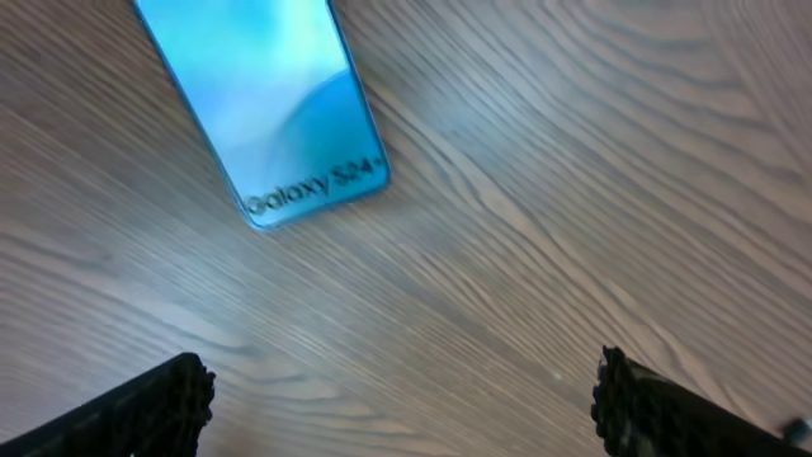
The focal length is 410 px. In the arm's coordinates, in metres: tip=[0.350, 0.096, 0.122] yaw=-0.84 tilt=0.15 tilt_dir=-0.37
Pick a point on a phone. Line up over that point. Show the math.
Phone: pixel (255, 52)
Where the gripper would land: (372, 200)
Gap right in the picture ≈ -0.048 m
Gap up in the picture ≈ 0.070 m
Picture right, in the arm's axes = (cos(yaw), sin(yaw)) = (cos(-0.84), sin(-0.84)) = (0.667, -0.745)
Picture up, in the arm's axes = (-sin(yaw), cos(yaw)) = (0.745, 0.667)
Move = gap right · picture right + gap up · picture up = -0.048 · (0.667, -0.745) + 0.070 · (0.745, 0.667) = (0.020, 0.082) m
Target = tip + move = (0.350, 0.096) + (0.020, 0.082) = (0.370, 0.178) m
Distance to move = √(0.020² + 0.082²) = 0.084 m
Lined up to begin with (within 0.02 m)? 0.084 ≥ 0.02, so no
